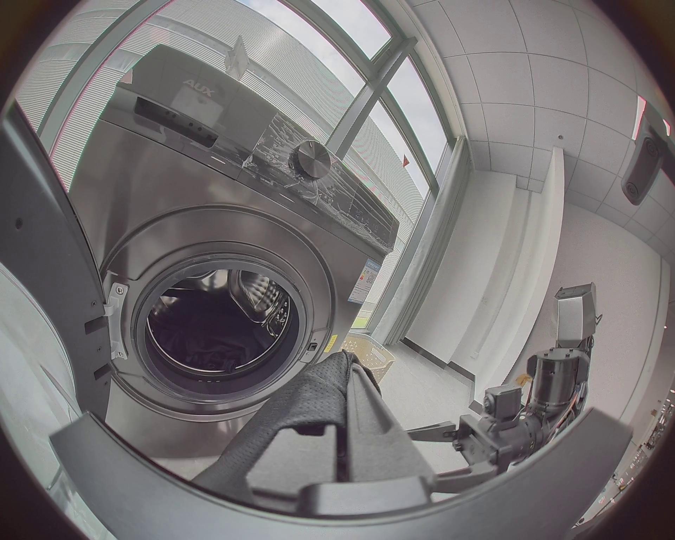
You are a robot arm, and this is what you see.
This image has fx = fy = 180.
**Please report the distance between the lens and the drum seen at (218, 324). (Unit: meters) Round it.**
0.4 m

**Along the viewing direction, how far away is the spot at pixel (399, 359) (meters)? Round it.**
1.8 m

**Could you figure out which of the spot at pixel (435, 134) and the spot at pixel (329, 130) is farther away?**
the spot at pixel (435, 134)

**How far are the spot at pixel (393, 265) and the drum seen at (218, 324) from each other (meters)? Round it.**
1.9 m

